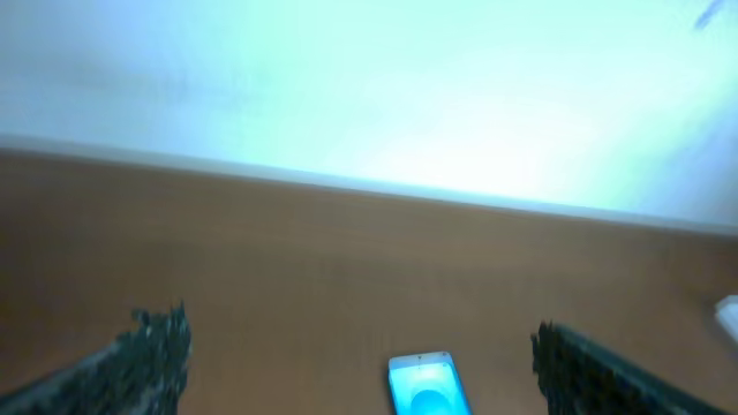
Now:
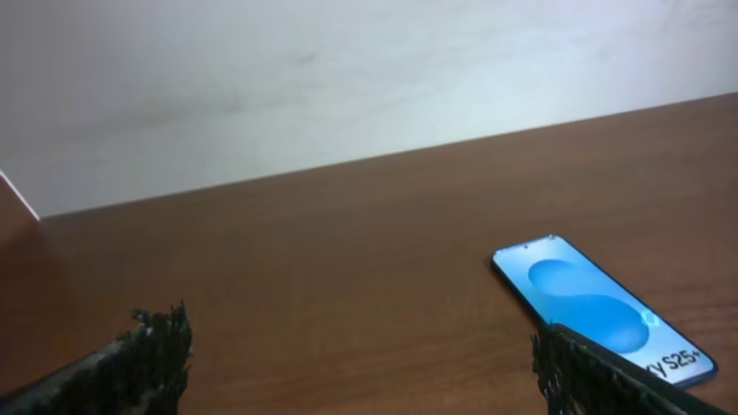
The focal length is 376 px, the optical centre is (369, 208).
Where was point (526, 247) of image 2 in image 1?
[420, 366]
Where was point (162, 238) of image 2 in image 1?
[62, 220]
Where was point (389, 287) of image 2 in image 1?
[290, 371]
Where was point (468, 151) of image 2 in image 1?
[409, 206]
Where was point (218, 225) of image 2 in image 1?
[133, 222]
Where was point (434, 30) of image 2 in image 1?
[417, 86]
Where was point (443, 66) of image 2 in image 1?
[414, 121]
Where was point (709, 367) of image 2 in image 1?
out of view
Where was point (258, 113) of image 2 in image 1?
[207, 102]
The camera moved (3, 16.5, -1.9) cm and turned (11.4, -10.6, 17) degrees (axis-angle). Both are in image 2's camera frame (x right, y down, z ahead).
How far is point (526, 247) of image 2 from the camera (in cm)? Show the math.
Same point in image 1: (420, 366)
Lens distortion: small
With the camera's turn undone = (420, 366) rotated by (-11.4, 10.6, -17) degrees = (568, 437)
Disparity in y = 437 - 247 = 190 px
Pixels from centre = 437 - 208 = 229 px
Depth = (focal length * move down - pixels from centre * move ahead) / disparity = (376 * 16.5 - 229 * (-1.9)) / 190 = (6204 - (-435.1)) / 190 = 6639.1 / 190 = 34.9 cm
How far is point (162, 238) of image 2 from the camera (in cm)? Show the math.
Same point in image 1: (62, 220)
Lens distortion: small
With the camera's turn undone = (62, 220) rotated by (-11.4, 10.6, -17) degrees = (178, 364)
Disparity in y = 364 - 238 = 126 px
Pixels from centre = 364 - 208 = 156 px
Depth = (focal length * move down - pixels from centre * move ahead) / disparity = (376 * 16.5 - 156 * (-1.9)) / 126 = (6204 - (-296.4)) / 126 = 6500.4 / 126 = 51.6 cm
